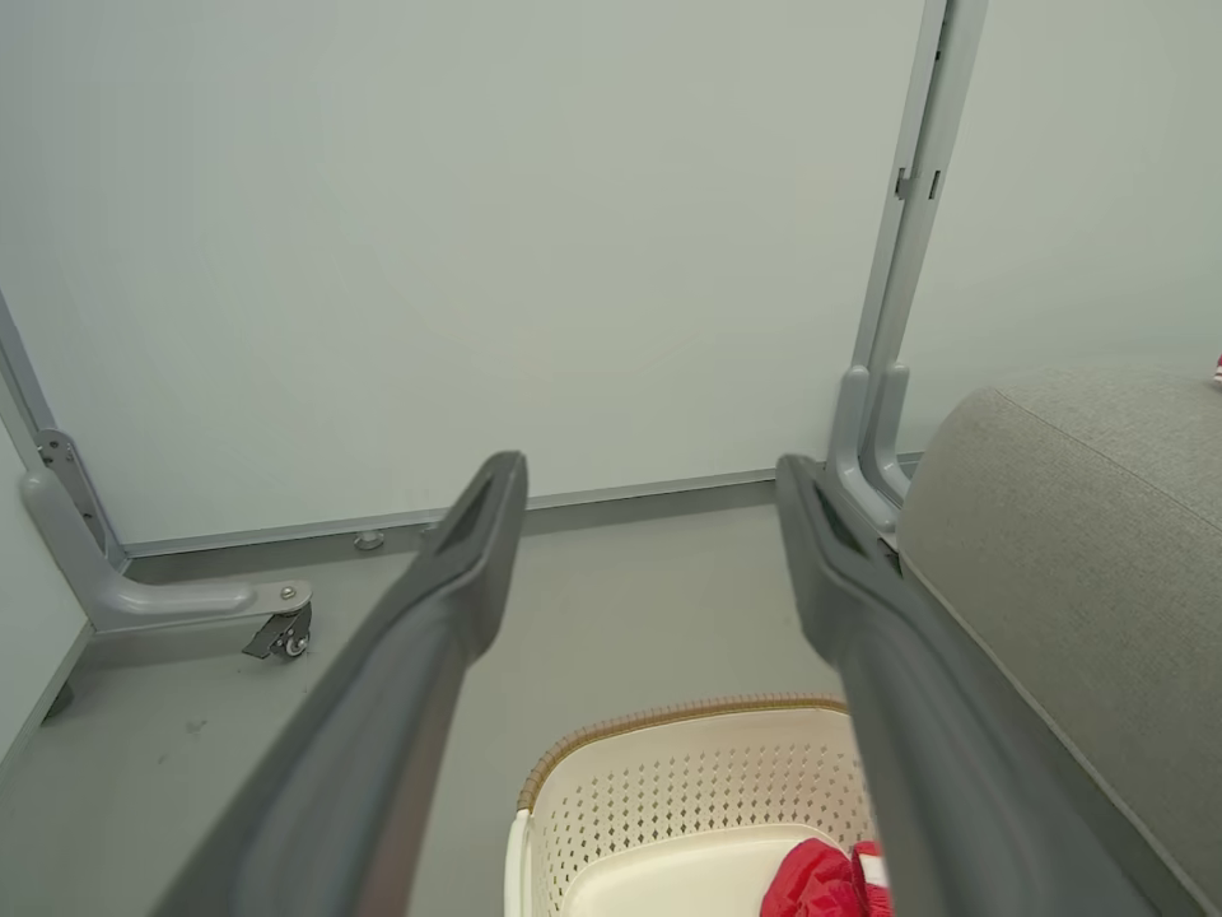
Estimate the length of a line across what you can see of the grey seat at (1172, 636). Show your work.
Actual size ≈ 39.1 cm
Edges: (1172, 377), (1172, 865)
Apparent size = 865 − 377 = 488 px
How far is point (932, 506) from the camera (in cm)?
64.5
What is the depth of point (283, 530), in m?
0.759
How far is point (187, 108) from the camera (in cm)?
53.5
